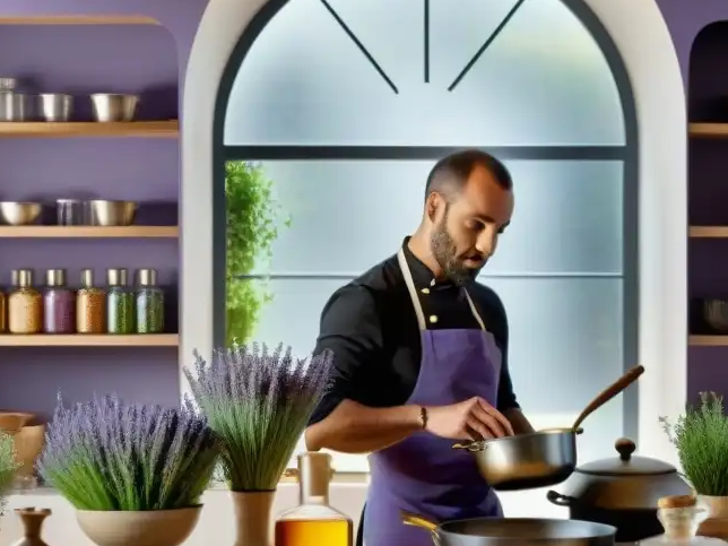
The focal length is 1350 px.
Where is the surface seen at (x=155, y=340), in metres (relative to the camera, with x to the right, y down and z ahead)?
(-0.74, 0.24, 4.83)

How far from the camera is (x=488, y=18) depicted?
5287mm

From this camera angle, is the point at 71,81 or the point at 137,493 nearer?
the point at 137,493

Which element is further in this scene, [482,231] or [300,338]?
[300,338]

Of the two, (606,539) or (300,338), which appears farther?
(300,338)

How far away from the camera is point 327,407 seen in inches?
124

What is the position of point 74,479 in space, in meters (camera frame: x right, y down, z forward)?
(-0.47, 0.34, 2.22)

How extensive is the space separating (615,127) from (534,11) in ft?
1.83

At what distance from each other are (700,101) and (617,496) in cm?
278

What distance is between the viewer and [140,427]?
7.26ft

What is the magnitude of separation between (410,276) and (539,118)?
201 centimetres

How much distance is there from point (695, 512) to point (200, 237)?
3.07m

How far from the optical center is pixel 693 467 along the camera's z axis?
10.2 feet

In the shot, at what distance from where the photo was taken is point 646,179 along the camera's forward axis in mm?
5242

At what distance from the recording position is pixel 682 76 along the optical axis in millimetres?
4738

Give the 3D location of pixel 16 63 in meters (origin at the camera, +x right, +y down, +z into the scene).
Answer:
(-1.32, -0.79, 5.19)

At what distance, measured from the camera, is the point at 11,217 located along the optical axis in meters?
4.92

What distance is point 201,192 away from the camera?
502 cm

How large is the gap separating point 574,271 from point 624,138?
0.56 meters

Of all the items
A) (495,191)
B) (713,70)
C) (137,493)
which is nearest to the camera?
(137,493)

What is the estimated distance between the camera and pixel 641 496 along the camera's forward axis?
8.78 feet

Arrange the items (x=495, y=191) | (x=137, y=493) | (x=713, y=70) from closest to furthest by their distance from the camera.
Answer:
(x=137, y=493) → (x=495, y=191) → (x=713, y=70)

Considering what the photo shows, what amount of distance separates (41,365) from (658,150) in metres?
2.49
